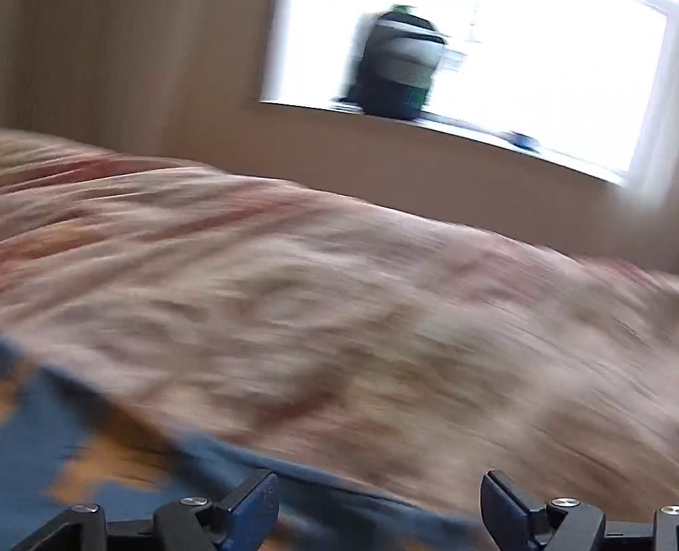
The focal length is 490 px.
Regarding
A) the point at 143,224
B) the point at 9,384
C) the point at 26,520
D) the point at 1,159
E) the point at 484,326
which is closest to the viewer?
the point at 26,520

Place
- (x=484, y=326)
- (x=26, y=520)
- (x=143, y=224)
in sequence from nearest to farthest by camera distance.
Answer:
(x=26, y=520)
(x=484, y=326)
(x=143, y=224)

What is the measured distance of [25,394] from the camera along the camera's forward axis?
0.666 ft

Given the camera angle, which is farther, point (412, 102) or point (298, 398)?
point (412, 102)

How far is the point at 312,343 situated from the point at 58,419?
0.508 ft

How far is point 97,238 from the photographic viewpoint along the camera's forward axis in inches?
15.63

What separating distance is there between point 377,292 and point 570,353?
0.464ft

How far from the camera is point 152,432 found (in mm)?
198

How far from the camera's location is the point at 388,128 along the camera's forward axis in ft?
5.361

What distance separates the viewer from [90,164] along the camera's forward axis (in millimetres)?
543

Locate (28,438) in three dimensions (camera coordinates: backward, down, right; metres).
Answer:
(-0.178, 0.065, -0.138)

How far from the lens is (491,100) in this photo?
5.940 ft

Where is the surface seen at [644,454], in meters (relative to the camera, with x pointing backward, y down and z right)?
(-0.203, 0.085, 0.154)

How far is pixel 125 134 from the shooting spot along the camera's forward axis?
1.832 metres

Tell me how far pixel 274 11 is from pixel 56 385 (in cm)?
173.8

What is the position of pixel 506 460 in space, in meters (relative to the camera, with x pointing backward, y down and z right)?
(-0.209, 0.085, 0.078)

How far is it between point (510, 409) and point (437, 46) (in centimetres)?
165.7

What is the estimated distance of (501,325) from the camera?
0.313 metres

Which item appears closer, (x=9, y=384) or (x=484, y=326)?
(x=9, y=384)

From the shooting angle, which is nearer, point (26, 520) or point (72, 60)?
point (26, 520)

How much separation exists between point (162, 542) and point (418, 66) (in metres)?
1.775

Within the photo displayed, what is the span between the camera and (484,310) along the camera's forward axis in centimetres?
33.2

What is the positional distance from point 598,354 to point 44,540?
312 millimetres
